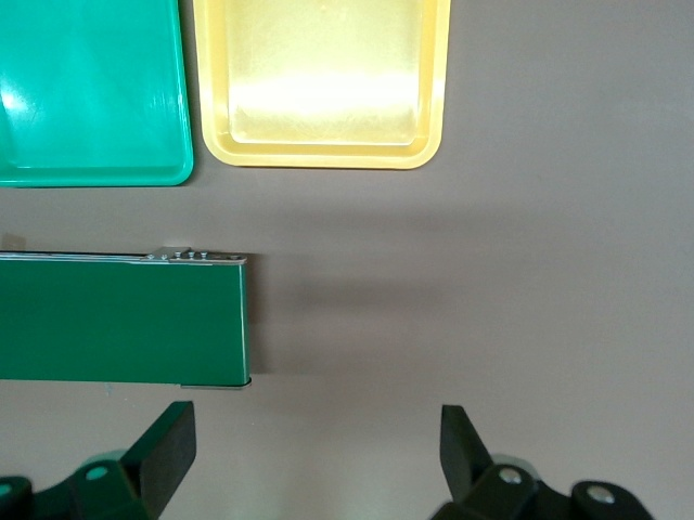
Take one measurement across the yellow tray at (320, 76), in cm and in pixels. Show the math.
Physical span ≈ 26.4 cm
Edges: (201, 85), (445, 85)
Apparent span = 445 - 201 = 244 px
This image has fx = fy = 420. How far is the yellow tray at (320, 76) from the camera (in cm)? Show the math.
Depth = focal length * physical span / apparent span = 420 * 26.4 / 244 = 45.4 cm
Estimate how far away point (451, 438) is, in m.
0.131
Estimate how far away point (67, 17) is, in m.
0.457
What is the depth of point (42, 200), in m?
0.511
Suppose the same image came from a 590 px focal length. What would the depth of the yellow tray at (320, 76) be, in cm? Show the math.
Depth = focal length * physical span / apparent span = 590 * 26.4 / 244 = 63.8 cm
